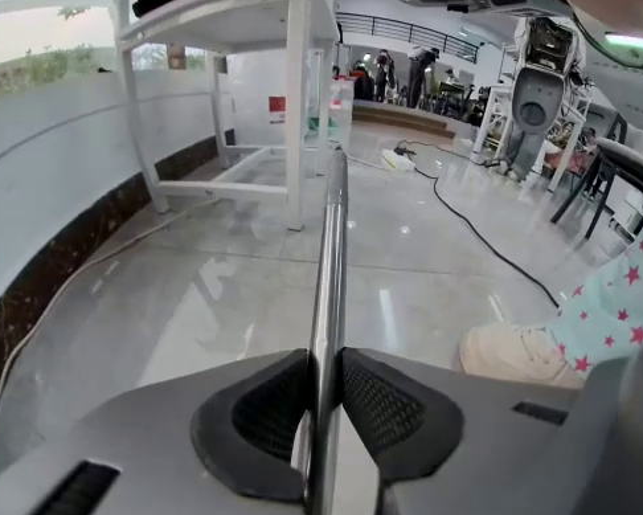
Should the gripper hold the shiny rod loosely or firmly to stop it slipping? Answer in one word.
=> Firmly
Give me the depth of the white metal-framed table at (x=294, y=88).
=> 23.5 cm
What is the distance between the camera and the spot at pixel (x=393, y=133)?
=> 158.0 cm
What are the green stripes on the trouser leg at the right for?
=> It has pinkish-red stars, not green stripes.
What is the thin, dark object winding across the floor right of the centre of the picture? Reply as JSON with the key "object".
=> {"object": "black cable"}
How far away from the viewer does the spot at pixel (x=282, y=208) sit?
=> 45.7 cm
